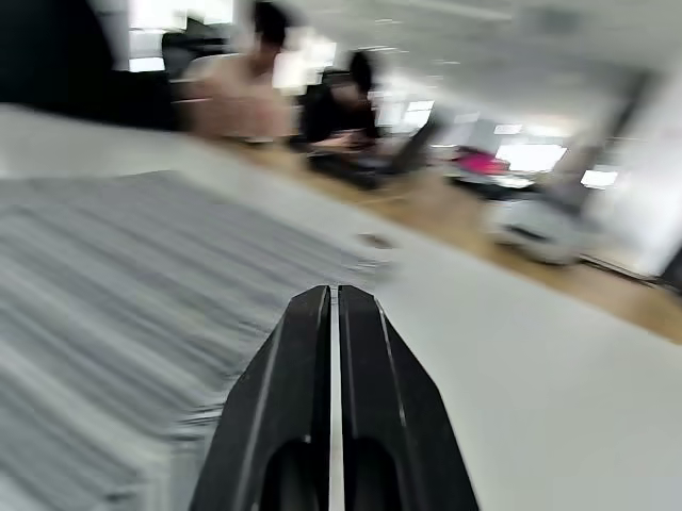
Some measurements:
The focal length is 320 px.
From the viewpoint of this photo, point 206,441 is 13.9 cm away.
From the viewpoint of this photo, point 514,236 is 60.2 cm away.
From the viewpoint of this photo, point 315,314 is 7.5 cm away.
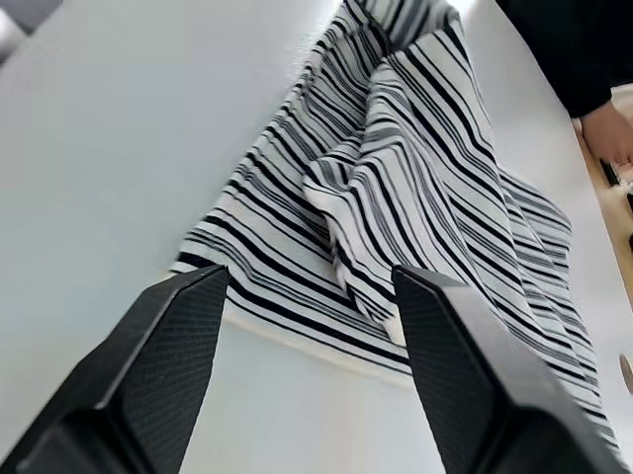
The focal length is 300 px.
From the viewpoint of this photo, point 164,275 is 11.7 cm away.
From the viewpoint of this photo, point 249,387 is 12.0 cm away.
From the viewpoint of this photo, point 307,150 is 16.7 cm away.
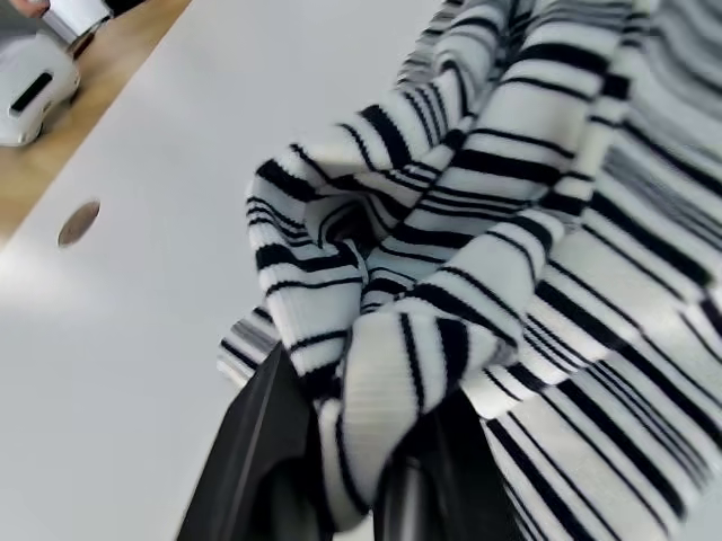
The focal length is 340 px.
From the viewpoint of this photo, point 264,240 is 7.4 cm away.
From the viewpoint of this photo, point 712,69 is 10.7 cm away.
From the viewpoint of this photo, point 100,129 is 39.6 cm away.
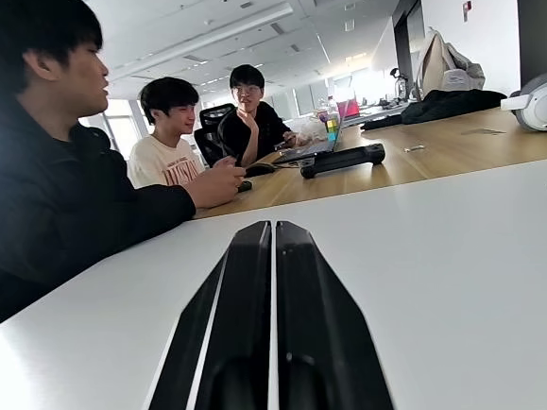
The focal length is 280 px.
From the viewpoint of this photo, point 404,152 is 70.7 cm away.
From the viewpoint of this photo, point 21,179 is 44.6 cm away.
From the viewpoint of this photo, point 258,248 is 7.2 cm away.
